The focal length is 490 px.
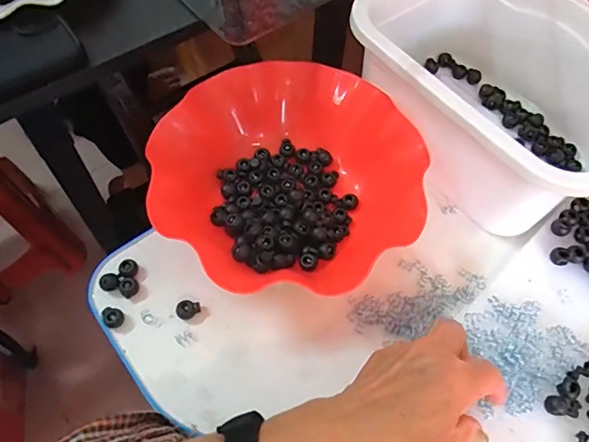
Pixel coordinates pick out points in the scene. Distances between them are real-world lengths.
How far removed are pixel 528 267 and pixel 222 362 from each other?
27.2cm

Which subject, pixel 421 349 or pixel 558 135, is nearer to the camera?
pixel 421 349

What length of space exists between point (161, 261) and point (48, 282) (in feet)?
2.362

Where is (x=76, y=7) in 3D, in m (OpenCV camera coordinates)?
(-0.186, -0.182, 0.416)

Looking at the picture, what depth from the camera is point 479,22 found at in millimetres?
502

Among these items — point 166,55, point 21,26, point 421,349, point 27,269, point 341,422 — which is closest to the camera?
point 341,422

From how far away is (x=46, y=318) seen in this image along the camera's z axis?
1025 millimetres

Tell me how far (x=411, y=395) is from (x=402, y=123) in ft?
0.767

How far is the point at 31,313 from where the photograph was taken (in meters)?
1.006

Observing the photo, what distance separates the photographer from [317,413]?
11.63 inches

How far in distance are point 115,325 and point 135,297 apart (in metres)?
0.027

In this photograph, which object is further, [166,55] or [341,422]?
[166,55]

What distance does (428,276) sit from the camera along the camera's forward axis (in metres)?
0.422

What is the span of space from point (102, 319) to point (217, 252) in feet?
0.346

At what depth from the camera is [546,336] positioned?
387mm

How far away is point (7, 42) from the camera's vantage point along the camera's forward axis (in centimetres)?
38.8

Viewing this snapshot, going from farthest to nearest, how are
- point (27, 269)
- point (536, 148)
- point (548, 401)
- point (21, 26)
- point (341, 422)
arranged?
point (27, 269) > point (536, 148) > point (21, 26) > point (548, 401) > point (341, 422)

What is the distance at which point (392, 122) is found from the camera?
0.430m

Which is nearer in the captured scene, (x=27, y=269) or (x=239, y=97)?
(x=239, y=97)

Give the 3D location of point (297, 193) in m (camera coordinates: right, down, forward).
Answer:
(0.002, -0.024, 0.437)

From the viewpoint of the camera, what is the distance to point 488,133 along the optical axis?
374 millimetres

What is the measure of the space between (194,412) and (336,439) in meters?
0.127

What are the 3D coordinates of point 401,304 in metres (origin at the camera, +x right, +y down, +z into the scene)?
(0.090, 0.070, 0.407)
